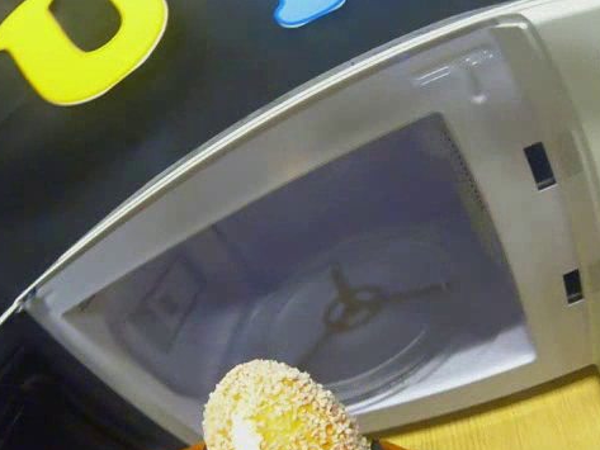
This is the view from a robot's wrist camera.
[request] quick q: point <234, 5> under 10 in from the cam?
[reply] no
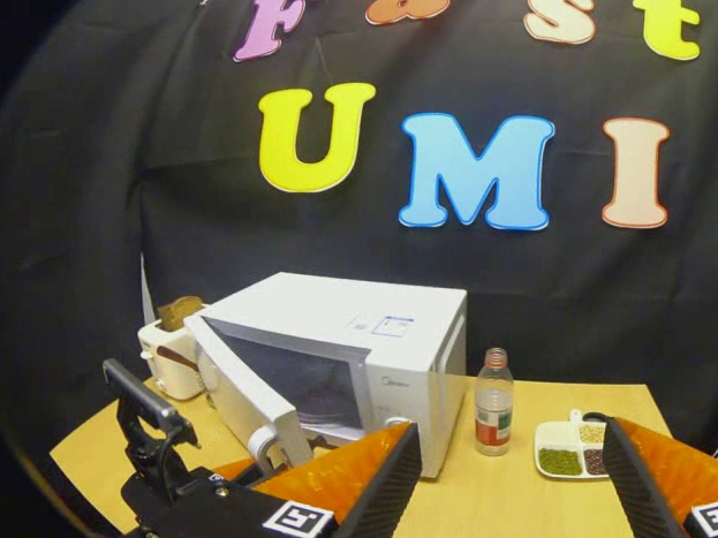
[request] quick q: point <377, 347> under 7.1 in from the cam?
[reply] no
